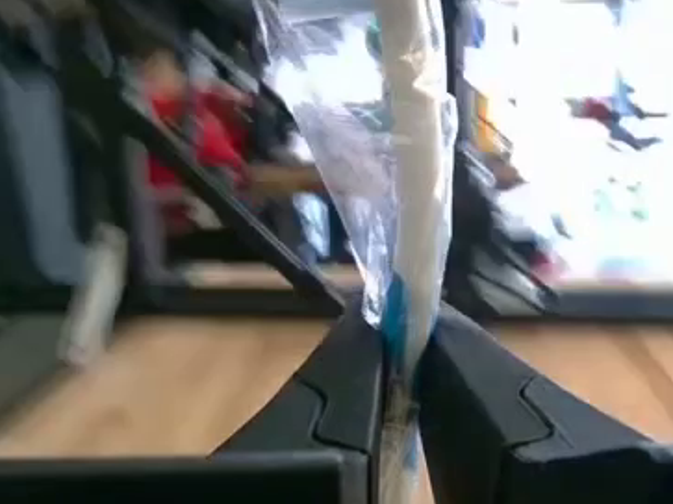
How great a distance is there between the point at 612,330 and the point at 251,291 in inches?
15.53

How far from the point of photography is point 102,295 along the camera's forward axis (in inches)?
25.03

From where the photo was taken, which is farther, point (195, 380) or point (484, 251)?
point (484, 251)

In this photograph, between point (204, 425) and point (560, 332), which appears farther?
point (560, 332)

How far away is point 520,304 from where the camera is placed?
629mm

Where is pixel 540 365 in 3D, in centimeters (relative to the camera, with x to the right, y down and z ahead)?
(18.5, 10.3, 54.5)

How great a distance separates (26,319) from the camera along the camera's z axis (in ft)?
2.367

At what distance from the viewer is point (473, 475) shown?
70mm

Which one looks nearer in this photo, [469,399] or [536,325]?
[469,399]

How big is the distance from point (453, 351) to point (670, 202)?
4021mm

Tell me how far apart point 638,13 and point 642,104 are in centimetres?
52.6

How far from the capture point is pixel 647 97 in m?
3.475

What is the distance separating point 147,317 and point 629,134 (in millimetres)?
3534

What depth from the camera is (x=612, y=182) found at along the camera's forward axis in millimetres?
3590

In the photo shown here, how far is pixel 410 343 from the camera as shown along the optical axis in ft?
0.300

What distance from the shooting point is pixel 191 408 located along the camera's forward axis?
1.644 ft

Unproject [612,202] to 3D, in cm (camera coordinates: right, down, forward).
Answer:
(167.2, -29.8, 359.4)

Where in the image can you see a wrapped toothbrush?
(380,121)
